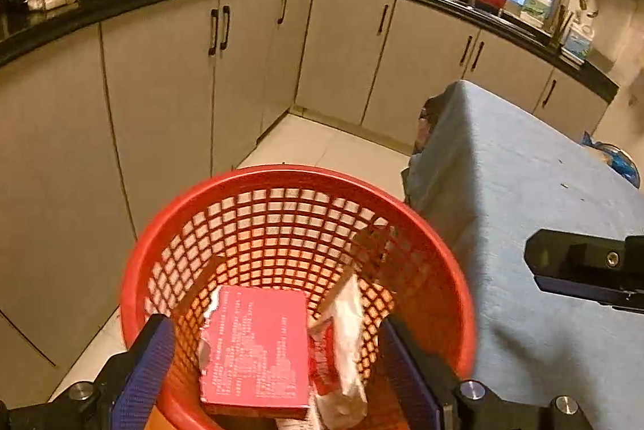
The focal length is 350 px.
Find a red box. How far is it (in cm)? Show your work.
Pixel: (256, 354)
Edges: (198, 350), (309, 352)
Size in the image = sqrt((309 - 198)^2 + (352 - 350)^2) = 111 px
Physical size: about 7.9 cm
Distance from the camera = focal length * physical size / size in the image = 350 * 7.9 / 111 = 24.9 cm
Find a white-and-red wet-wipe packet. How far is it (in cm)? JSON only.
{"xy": [346, 360], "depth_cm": 24.3}
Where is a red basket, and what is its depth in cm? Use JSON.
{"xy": [296, 189], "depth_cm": 26.4}
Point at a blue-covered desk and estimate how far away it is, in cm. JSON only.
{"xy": [535, 212], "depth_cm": 28.3}
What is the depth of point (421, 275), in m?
0.233
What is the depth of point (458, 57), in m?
1.202
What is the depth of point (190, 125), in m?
0.902
